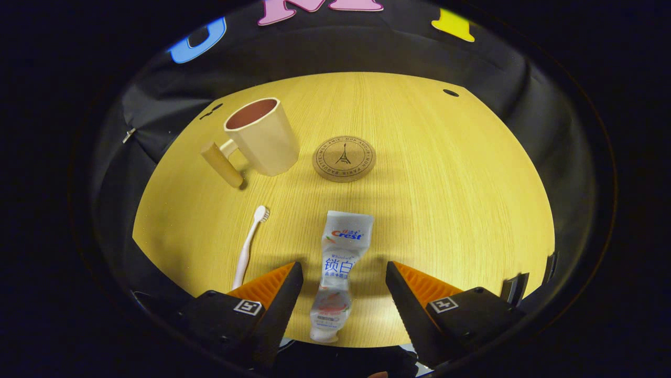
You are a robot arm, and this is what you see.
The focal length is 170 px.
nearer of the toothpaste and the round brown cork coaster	toothpaste
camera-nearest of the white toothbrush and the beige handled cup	beige handled cup
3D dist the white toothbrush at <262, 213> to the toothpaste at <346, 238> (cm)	11
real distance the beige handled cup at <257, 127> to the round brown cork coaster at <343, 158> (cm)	12
